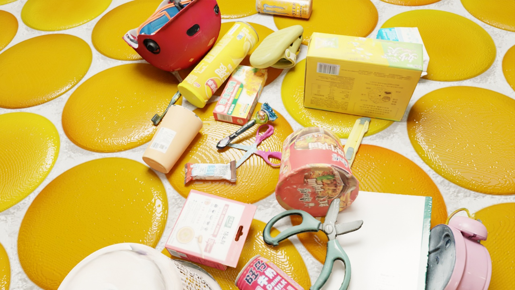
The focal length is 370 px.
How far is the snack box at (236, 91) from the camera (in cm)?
82.6
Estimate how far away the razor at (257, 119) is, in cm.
75.2
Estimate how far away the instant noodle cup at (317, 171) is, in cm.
64.5
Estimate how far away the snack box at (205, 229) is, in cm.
63.1
